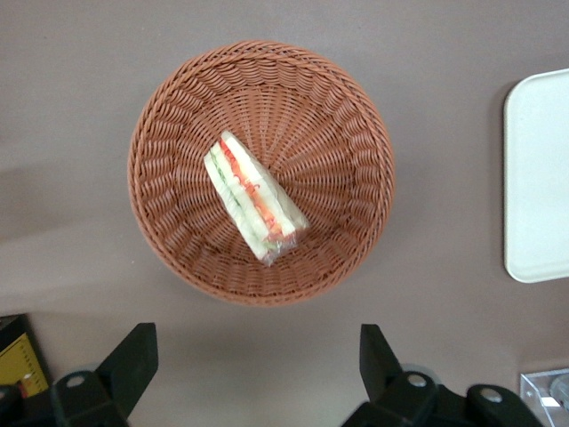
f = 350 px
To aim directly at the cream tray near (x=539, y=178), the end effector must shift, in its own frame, up.
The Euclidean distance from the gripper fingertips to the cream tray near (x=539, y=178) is 436 millimetres.
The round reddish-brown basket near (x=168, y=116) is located 286 millimetres from the end effector's fingertips.
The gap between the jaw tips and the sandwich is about 188 millimetres.
